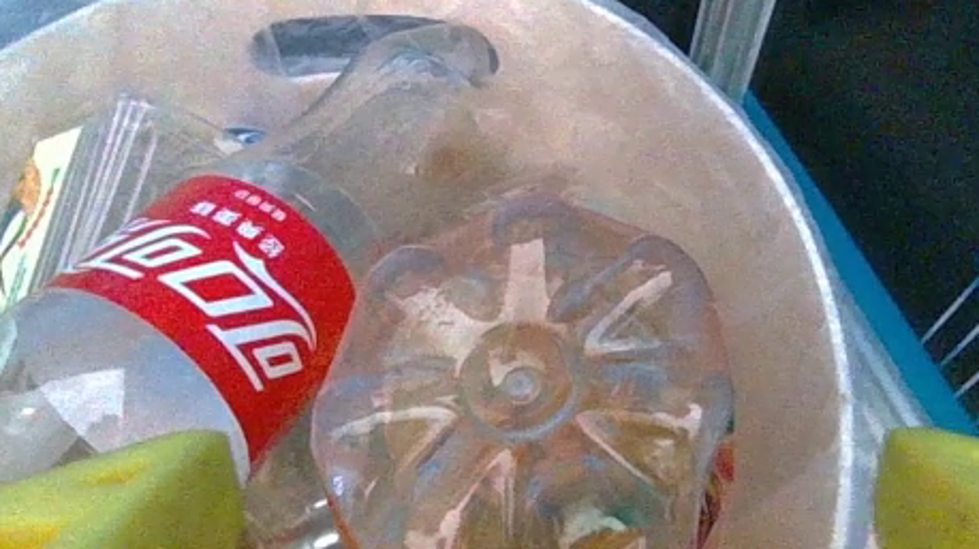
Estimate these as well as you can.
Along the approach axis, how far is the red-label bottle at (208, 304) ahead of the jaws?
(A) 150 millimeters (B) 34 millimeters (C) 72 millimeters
(C)
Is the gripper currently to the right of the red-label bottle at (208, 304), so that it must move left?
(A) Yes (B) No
(A)
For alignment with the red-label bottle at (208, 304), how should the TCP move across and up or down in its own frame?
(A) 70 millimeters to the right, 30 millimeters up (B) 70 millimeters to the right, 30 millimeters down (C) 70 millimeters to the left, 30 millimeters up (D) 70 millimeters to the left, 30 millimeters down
(D)
